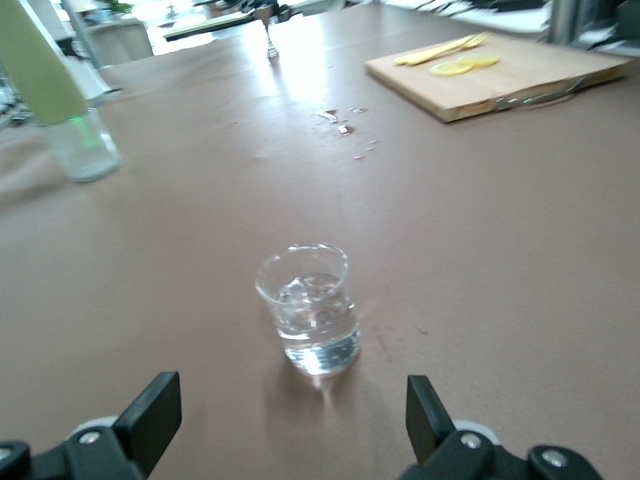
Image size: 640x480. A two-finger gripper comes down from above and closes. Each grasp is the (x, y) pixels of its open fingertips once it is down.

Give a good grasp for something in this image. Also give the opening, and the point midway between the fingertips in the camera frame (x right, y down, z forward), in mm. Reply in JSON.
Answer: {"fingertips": [[247, 308], [367, 287]], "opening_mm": 81, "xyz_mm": [-11, 37, 255]}

